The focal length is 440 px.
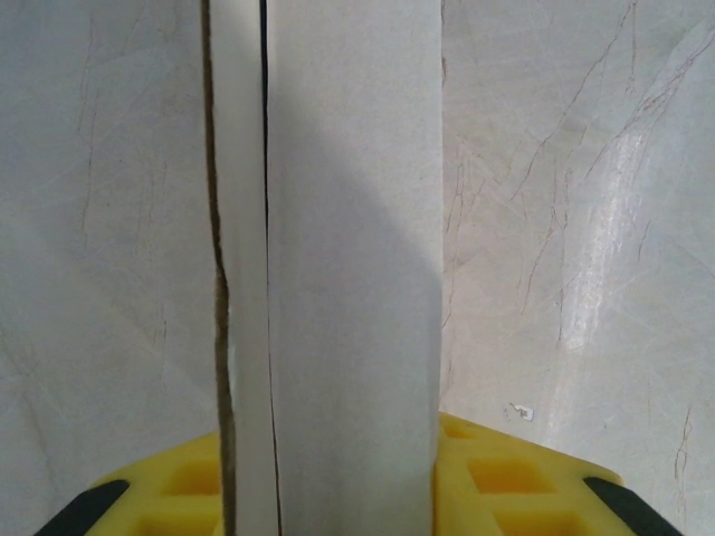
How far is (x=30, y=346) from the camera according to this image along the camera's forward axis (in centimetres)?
20.6

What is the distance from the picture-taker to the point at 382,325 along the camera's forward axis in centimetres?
6.4

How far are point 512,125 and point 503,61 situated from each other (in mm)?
29

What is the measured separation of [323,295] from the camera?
0.208 ft

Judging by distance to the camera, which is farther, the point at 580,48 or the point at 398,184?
the point at 580,48

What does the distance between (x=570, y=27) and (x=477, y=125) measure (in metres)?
0.059

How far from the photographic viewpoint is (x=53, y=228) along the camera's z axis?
0.205 m

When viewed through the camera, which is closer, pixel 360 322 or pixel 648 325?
pixel 360 322

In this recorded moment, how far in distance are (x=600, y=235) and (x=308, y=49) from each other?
0.573ft

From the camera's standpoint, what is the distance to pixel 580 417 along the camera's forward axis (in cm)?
19.4

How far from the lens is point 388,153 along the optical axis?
0.208 feet

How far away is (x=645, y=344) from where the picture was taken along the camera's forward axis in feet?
0.629

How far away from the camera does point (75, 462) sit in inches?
8.12

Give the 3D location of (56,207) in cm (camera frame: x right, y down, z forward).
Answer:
(-13.9, -2.9, 20.4)

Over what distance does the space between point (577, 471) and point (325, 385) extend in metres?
0.040

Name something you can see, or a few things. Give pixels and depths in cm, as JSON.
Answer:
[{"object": "box", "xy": [346, 246], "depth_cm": 6.3}]

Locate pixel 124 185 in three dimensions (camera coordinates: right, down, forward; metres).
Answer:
(-0.105, -0.039, 0.203)
